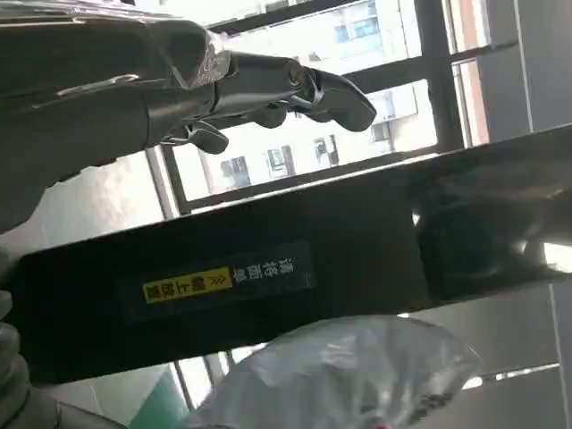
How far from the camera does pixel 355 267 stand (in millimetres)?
373

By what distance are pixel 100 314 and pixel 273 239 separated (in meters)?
0.200

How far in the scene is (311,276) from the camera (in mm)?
376

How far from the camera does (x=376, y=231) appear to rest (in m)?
0.368

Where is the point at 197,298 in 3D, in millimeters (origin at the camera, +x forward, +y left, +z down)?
(386, 90, 85)

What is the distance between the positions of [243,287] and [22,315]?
0.224 m

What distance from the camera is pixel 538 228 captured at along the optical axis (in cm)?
36.7

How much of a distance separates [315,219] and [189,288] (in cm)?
14.5

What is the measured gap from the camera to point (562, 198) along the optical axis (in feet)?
1.189

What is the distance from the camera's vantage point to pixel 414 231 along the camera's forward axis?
0.367 meters

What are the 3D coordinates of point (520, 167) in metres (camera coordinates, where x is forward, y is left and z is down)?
(0.359, -0.220, -0.044)

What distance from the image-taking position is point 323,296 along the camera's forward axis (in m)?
0.377

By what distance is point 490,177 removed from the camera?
0.361m

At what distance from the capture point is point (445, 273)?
37.1 cm

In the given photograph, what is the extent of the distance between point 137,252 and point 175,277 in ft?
0.154

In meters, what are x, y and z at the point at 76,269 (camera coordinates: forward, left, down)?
(0.393, 0.218, 0.057)

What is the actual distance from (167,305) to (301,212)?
0.548 feet

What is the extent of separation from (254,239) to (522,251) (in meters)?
0.260
